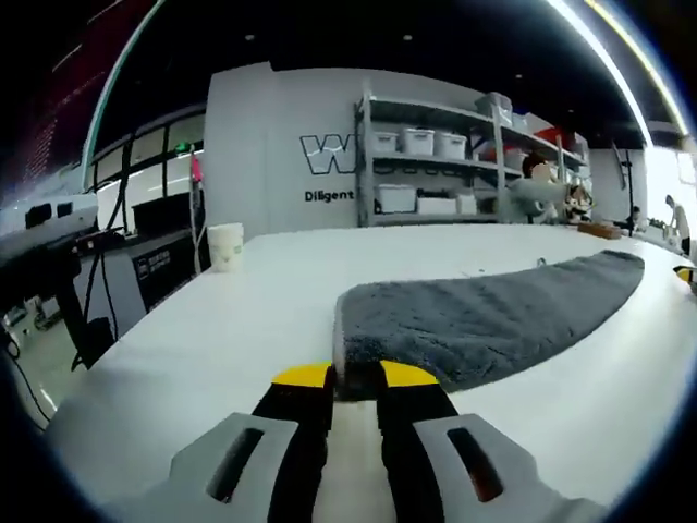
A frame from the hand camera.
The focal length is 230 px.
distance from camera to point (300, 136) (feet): 7
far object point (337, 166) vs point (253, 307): point (337, 166)
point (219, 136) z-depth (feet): 6
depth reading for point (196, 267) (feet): 7
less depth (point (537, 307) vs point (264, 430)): point (264, 430)
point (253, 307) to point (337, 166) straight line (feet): 8
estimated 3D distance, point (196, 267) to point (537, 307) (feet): 9
